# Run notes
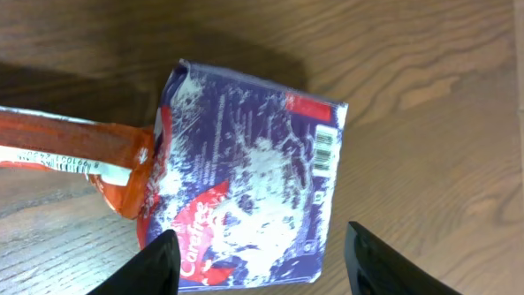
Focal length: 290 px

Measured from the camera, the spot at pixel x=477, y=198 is 41 centimeters away.
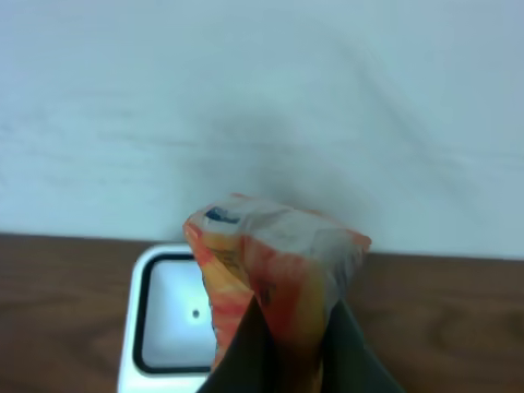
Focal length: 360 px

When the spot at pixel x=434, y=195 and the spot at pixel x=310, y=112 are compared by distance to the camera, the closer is the spot at pixel x=310, y=112.
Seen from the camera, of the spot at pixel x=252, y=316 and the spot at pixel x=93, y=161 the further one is the spot at pixel x=93, y=161.
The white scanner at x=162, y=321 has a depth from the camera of 26 centimeters.
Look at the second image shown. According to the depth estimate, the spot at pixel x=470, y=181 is 29 centimeters from the camera.
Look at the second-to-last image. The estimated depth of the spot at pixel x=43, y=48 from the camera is 16 centimeters.
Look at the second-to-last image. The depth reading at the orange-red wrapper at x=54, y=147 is 13 centimeters.
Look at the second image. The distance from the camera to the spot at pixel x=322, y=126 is 24 centimeters.
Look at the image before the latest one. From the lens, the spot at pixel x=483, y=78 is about 39 centimeters away.
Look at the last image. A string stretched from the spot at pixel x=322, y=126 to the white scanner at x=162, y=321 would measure 18 centimeters.
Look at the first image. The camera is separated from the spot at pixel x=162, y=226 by 14 centimeters.
